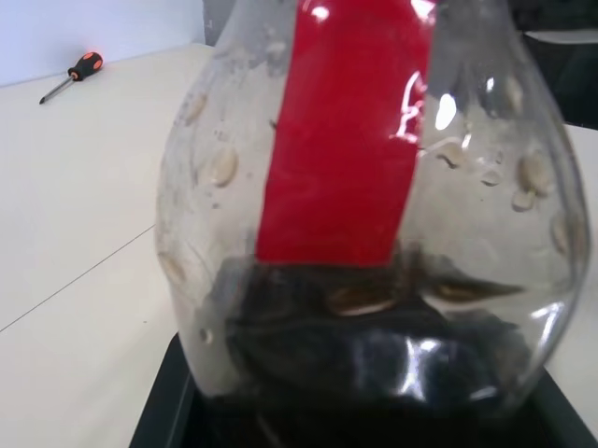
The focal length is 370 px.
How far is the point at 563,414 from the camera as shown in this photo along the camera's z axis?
0.209ft

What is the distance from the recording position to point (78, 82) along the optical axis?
1.854ft

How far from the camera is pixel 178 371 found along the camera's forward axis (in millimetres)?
67

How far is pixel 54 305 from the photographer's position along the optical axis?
0.230m

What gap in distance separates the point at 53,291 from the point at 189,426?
8.97 inches

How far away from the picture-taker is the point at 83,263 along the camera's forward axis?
0.857 feet

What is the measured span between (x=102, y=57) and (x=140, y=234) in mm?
495

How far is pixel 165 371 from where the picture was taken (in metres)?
0.069

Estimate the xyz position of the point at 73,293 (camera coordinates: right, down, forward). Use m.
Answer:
(-0.147, 0.044, 0.239)

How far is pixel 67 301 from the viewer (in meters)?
0.234

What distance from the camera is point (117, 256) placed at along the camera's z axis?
270 millimetres

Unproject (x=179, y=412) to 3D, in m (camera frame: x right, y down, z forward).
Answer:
(-0.020, 0.031, 0.061)

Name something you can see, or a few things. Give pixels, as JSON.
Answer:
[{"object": "bottle", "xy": [375, 215]}]

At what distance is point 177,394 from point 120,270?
0.221 m
